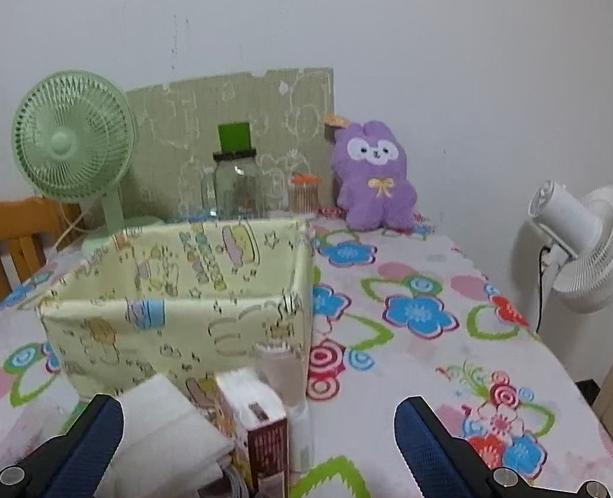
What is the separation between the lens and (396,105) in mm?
672

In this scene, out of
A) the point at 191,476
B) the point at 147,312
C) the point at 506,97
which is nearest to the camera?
the point at 191,476

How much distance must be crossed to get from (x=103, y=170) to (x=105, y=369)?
1.192 ft

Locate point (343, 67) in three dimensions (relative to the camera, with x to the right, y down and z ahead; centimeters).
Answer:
(8.0, -35.0, 64.1)

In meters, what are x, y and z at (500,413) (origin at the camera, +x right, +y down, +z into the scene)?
(0.153, 0.117, 0.230)

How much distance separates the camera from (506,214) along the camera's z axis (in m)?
0.764

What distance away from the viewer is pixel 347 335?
1.094 ft

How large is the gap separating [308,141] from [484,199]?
0.409 m

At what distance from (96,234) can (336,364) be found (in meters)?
0.536

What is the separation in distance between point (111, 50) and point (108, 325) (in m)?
0.645

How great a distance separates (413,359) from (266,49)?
0.596 m

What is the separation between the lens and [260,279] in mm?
355

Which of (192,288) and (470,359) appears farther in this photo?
(192,288)

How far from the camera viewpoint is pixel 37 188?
0.473 meters

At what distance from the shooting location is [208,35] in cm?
59.8

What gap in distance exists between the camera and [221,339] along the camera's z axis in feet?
0.691

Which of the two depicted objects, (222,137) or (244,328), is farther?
(222,137)

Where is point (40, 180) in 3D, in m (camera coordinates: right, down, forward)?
(-0.408, -0.124, 0.455)

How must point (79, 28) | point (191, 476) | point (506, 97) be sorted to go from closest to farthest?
point (191, 476), point (79, 28), point (506, 97)

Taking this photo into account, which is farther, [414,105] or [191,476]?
[414,105]

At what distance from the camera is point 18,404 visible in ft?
0.761

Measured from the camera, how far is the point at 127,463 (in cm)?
14.6

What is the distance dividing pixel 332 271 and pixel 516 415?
0.286 metres
